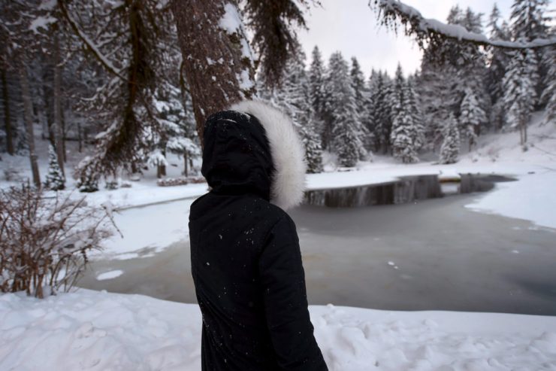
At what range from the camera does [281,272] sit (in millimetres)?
1051

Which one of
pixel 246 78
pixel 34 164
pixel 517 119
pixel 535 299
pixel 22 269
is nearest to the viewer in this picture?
pixel 246 78

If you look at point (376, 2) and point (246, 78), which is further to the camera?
point (376, 2)

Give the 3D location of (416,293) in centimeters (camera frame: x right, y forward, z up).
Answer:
(265, 538, -205)

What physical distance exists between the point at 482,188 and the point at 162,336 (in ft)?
66.5

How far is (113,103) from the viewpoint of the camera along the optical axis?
4371mm

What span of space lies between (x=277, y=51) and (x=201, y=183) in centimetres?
2206

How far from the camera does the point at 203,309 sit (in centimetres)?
132

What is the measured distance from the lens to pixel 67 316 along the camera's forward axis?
127 inches

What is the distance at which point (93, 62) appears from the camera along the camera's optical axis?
4855mm

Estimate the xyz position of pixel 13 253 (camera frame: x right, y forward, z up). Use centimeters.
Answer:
(-341, 364, -88)

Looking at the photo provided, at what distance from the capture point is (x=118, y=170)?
15.9 ft

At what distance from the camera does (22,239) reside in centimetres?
368

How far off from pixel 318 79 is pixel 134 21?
145ft

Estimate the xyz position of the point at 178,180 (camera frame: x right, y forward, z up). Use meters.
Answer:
(-8.46, 23.95, 0.45)

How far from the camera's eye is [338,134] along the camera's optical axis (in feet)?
131

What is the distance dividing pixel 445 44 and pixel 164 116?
24.4m

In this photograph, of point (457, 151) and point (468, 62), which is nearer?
point (468, 62)

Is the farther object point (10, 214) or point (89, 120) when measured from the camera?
point (89, 120)

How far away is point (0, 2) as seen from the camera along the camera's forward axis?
393cm

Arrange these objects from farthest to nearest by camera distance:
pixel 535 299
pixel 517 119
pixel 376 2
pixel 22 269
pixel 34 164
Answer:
pixel 517 119 → pixel 34 164 → pixel 535 299 → pixel 22 269 → pixel 376 2

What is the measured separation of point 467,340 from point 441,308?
6.19 feet

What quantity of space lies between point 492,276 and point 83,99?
8.59 metres
